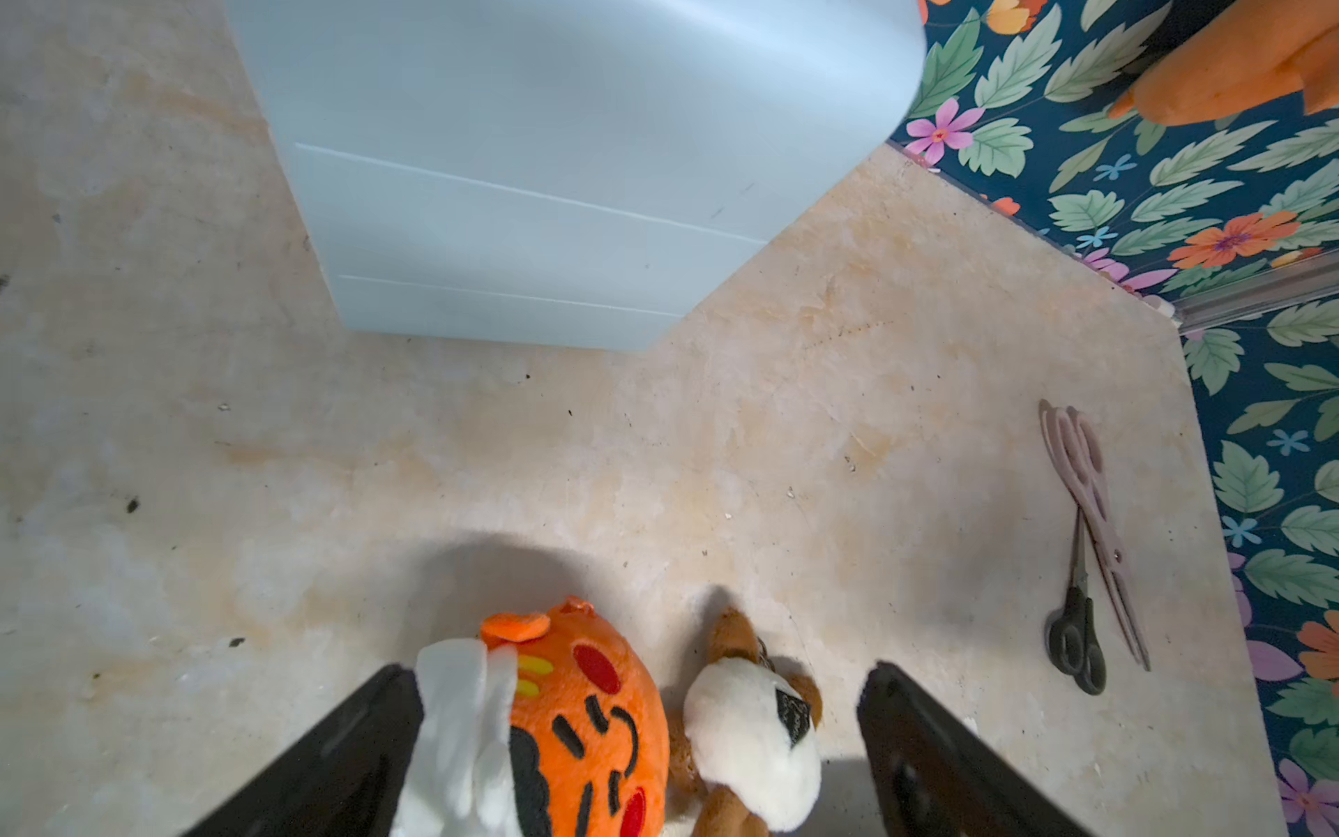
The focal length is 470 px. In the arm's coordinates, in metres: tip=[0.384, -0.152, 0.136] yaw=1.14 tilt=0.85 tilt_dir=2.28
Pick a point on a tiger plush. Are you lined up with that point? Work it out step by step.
Tiger plush: at (579, 718)
Where the gripper would land if it went straight down: (548, 636)
Gap right in the picture ≈ 0.007 m
Gap up in the picture ≈ -0.022 m
Picture right, in the arm's axes = (cos(yaw), sin(yaw)) = (cos(1.14), sin(1.14)) = (0.418, 0.909)
Picture up, in the arm's axes = (-sin(yaw), cos(yaw)) = (-0.909, 0.418)
Move = gap right × picture right + gap up × picture up = 0.007 × (0.418, 0.909) + (-0.022) × (-0.909, 0.418) = (0.023, -0.003) m
Target = tip + move = (0.384, -0.152) + (0.023, -0.003) = (0.407, -0.155) m
Distance to move = √(0.023² + (-0.003)²) = 0.023 m
Lined up (within 0.02 m)? 0.023 ≥ 0.02, so no
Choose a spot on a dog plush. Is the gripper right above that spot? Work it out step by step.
Dog plush: at (755, 732)
Where the gripper would land if it went straight down: (548, 636)
Gap right in the picture ≈ 0.088 m
Gap up in the picture ≈ -0.040 m
Picture right, in the arm's axes = (cos(yaw), sin(yaw)) = (cos(1.14), sin(1.14)) = (0.418, 0.909)
Picture up, in the arm's axes = (-sin(yaw), cos(yaw)) = (-0.909, 0.418)
Move = gap right × picture right + gap up × picture up = 0.088 × (0.418, 0.909) + (-0.040) × (-0.909, 0.418) = (0.073, 0.063) m
Target = tip + move = (0.384, -0.152) + (0.073, 0.063) = (0.457, -0.089) m
Distance to move = √(0.073² + 0.063²) = 0.096 m
Lined up (within 0.02 m)? 0.096 ≥ 0.02, so no
